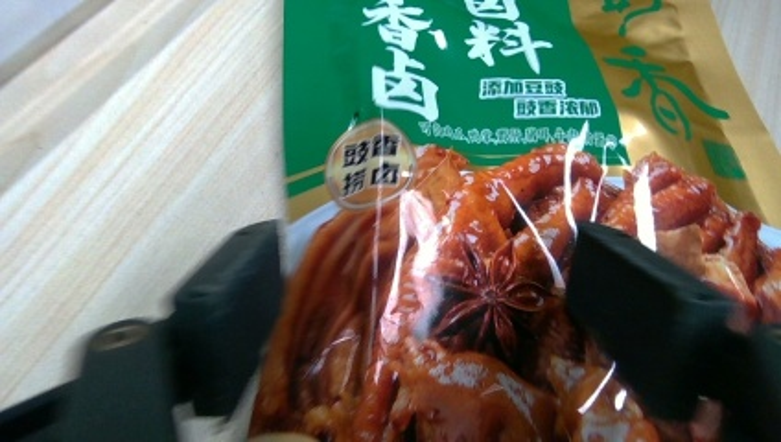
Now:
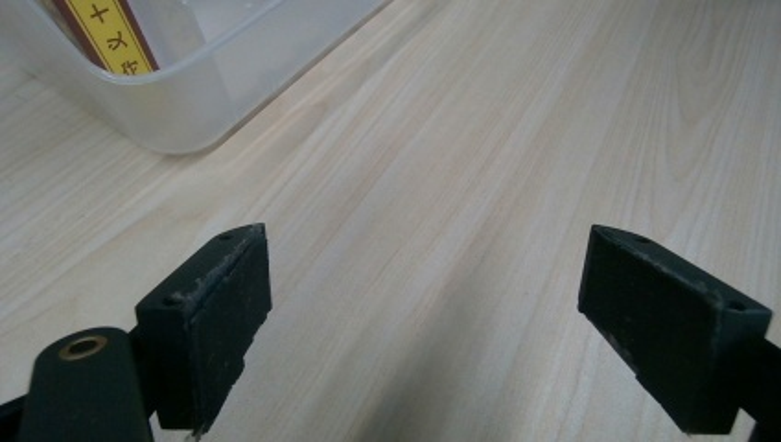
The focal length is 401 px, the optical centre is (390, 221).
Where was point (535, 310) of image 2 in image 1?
out of view
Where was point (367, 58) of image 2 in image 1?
[136, 41]
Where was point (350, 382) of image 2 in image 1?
out of view
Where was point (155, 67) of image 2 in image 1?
out of view
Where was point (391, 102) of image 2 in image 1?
[163, 123]
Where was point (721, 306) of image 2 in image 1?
on the gripper
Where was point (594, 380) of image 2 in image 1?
out of view
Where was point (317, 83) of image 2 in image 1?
[35, 95]
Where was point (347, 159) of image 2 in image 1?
[61, 244]
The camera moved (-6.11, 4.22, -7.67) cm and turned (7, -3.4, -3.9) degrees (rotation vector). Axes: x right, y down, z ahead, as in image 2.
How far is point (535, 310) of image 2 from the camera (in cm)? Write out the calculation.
Same point in image 1: out of view, so can't triangulate
Depth ~ 15.4 cm
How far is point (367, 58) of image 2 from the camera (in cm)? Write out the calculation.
Same point in image 1: (136, 41)
Lens distortion: small
Without the rotation = (136, 41) rotated by (-7, 3.4, 3.9) degrees = (189, 87)
Parallax in x = 189 - 367 = -178 px
Pixels from centre = 189 - 390 = -201 px
Depth = (focal length * move right - pixels from centre * move ahead) / parallax = (401 * (-6.11) - (-201) * (-7.67)) / (-178) = (-2450.11 - 1541.67) / (-178) = -3991.78 / (-178) = 22.4 cm
